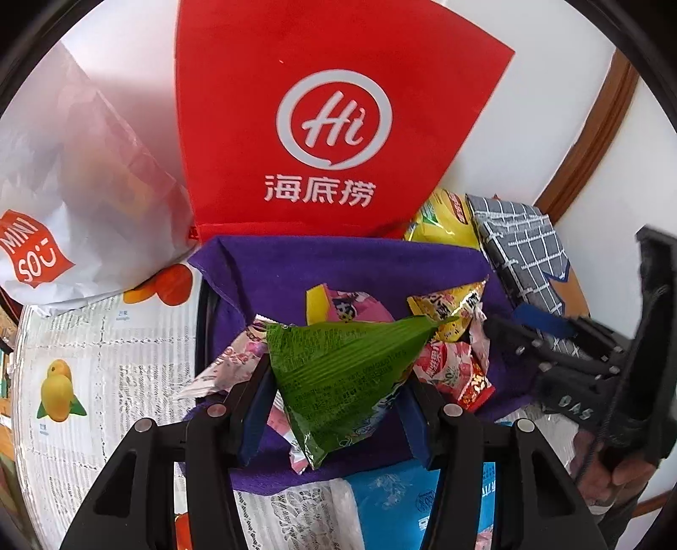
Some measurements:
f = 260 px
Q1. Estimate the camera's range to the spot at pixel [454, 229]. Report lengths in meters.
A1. 0.315 metres.

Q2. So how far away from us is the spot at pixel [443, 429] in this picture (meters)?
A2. Roughly 0.070 metres.

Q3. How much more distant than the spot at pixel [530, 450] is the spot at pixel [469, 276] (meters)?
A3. Around 0.254 metres, I think.

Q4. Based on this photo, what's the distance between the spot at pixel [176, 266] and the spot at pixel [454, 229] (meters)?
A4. Approximately 0.342 metres.

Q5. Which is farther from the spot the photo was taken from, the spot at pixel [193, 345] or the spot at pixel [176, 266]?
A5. It would be the spot at pixel [176, 266].

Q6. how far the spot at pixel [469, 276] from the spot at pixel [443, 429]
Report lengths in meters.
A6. Best guess: 0.281 metres.

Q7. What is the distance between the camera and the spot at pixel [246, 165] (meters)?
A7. Roughly 0.173 metres.

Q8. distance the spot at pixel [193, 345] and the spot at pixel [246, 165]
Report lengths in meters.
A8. 0.157 metres

